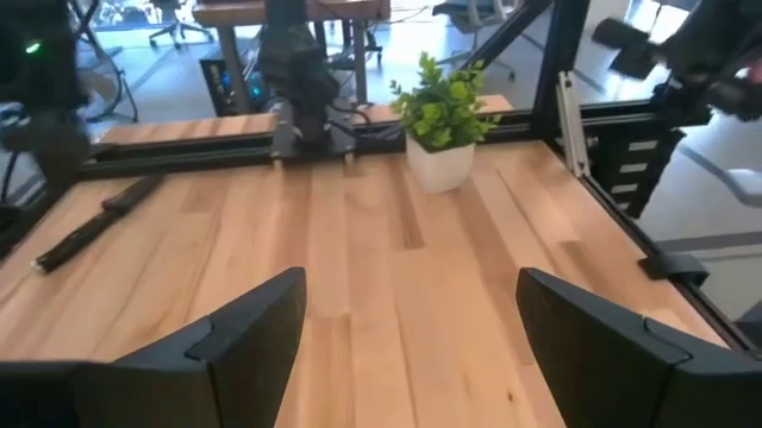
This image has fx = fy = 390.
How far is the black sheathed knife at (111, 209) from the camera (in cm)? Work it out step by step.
Real size ≈ 18.6 cm
Edge pixels: (38, 270), (153, 176)
Apparent size = sqrt((153 - 38)^2 + (270 - 176)^2) = 149 px
Depth = focal length * real size / apparent size = 390 * 18.6 / 149 = 48.7 cm
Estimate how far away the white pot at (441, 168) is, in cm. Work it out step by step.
Real size ≈ 8.2 cm
Edge pixels: (408, 163), (471, 170)
Apparent size = sqrt((471 - 408)^2 + (170 - 163)^2) = 63 px
Depth = focal length * real size / apparent size = 390 * 8.2 / 63 = 50.8 cm
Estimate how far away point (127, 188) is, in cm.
53.1
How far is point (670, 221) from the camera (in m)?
1.643
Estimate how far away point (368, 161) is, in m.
0.579
